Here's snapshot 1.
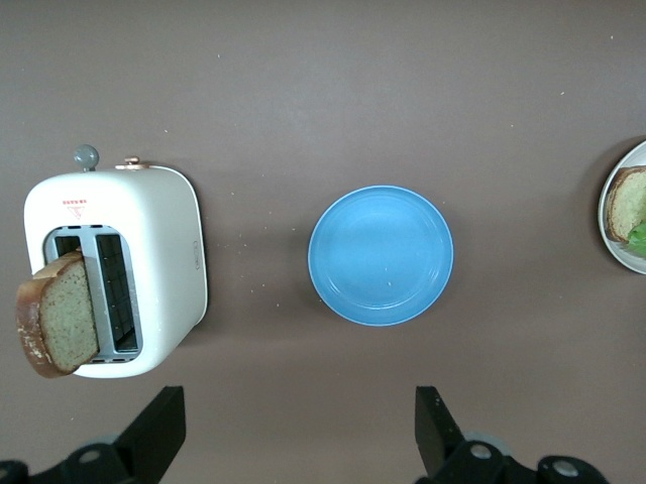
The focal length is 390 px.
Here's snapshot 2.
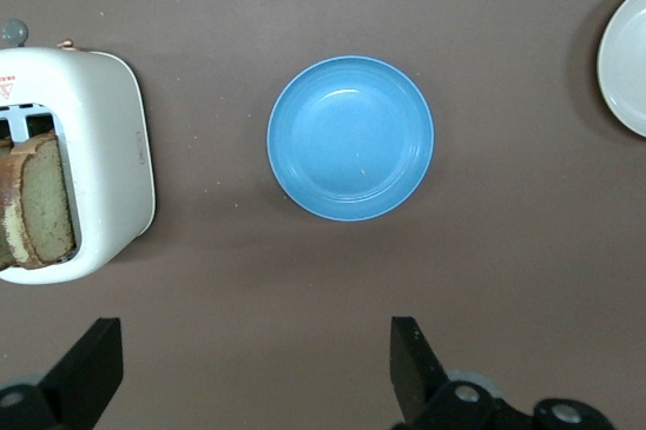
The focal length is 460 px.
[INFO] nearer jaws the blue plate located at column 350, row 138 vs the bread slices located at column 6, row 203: the bread slices
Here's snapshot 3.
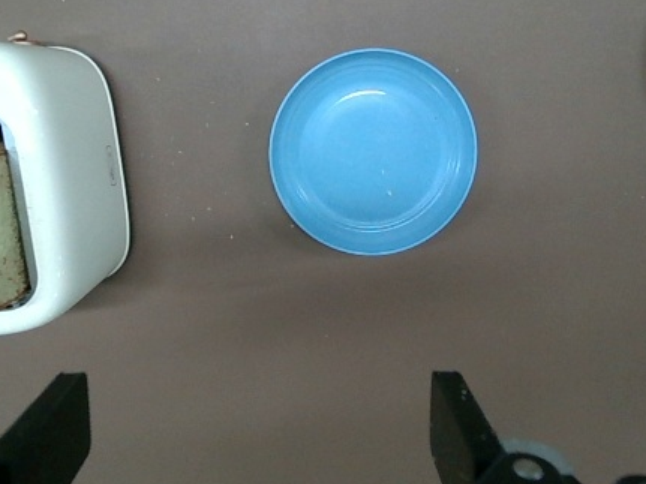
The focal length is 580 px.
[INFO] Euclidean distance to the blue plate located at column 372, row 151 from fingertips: 421 mm
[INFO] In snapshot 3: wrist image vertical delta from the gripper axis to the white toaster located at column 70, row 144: up: 52 mm
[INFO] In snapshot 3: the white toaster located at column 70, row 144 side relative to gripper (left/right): left
